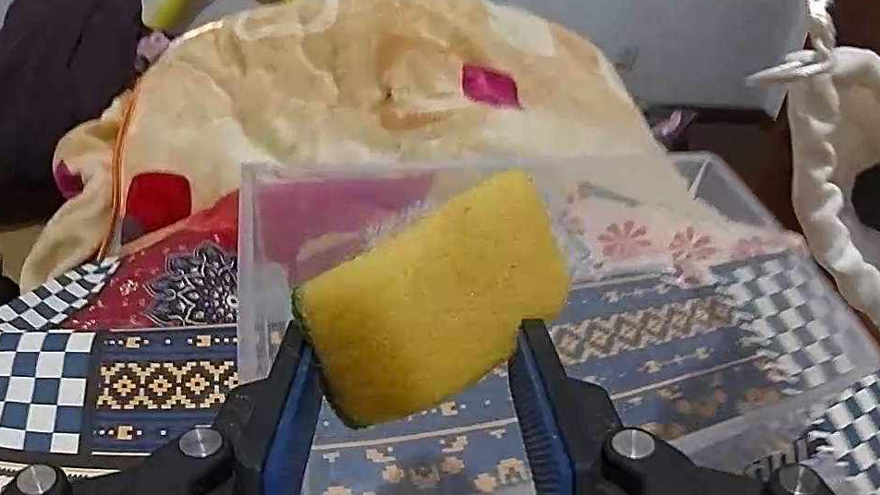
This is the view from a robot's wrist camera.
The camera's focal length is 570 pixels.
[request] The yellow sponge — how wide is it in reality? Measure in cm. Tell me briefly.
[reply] About 3.3 cm across.
